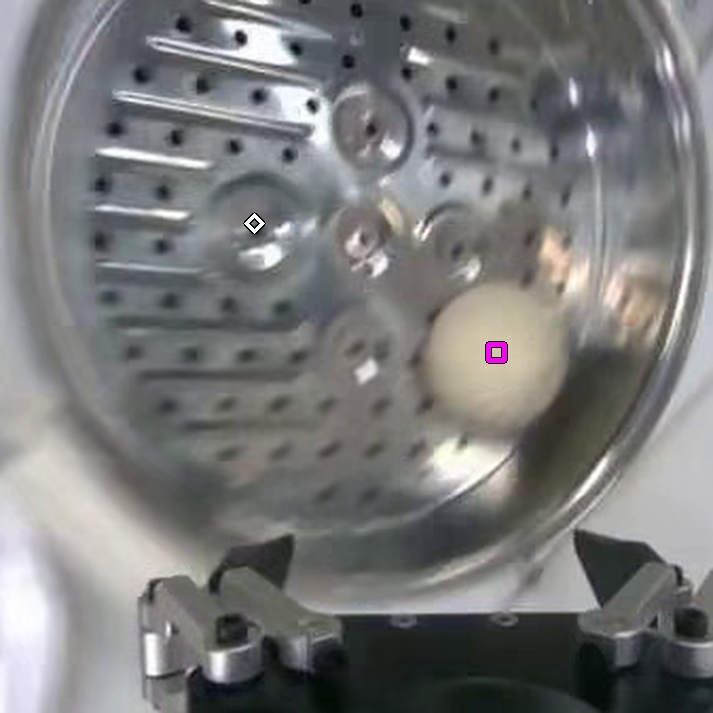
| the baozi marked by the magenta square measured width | 7.0 centimeters |
